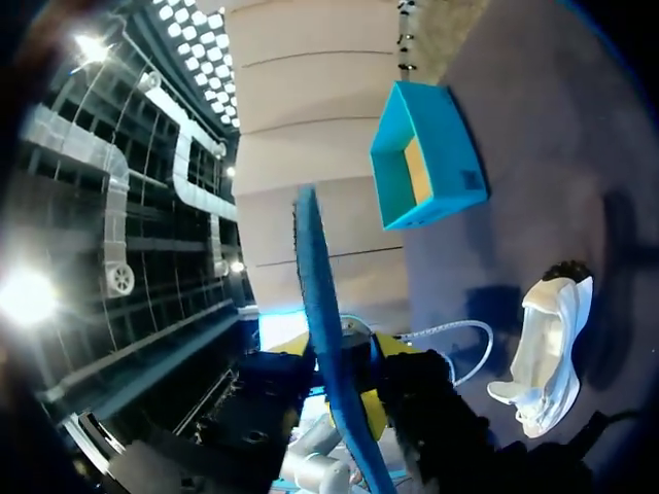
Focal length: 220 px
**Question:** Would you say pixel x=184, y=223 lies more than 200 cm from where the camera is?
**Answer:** Yes.

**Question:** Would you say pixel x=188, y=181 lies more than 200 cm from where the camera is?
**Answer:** Yes.

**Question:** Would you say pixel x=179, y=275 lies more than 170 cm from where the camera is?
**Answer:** Yes.

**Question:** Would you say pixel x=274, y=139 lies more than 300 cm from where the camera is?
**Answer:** No.

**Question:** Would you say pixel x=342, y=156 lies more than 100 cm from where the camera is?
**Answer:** Yes.

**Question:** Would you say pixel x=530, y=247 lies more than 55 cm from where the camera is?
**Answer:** No.

